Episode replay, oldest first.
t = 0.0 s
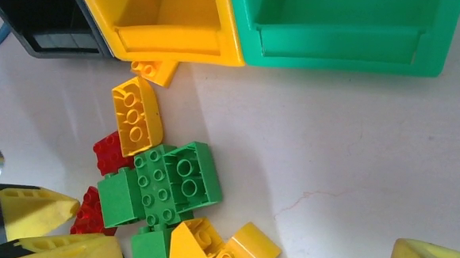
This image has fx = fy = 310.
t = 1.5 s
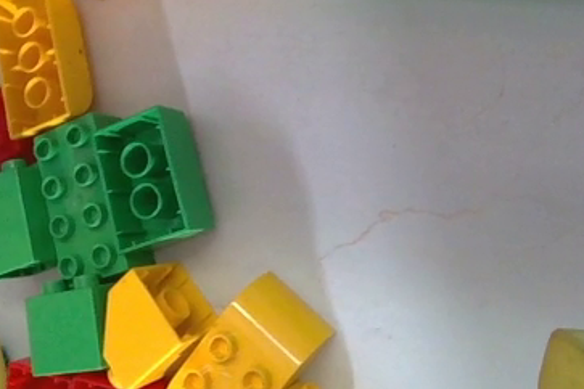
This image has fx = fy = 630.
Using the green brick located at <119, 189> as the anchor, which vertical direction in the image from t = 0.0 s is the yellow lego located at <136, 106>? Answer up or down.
Up.

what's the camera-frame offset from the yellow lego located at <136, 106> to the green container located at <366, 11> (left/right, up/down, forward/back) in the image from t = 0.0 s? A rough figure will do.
18 cm right, 6 cm up, 5 cm back.

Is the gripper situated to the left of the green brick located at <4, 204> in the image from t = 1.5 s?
No.

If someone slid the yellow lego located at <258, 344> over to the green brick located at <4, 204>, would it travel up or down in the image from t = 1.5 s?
Up.

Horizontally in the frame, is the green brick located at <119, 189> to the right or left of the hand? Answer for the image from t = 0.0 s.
Left.

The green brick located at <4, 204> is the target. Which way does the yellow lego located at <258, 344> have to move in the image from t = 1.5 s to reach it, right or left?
Left.

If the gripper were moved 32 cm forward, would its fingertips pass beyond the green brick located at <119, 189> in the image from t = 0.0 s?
Yes.

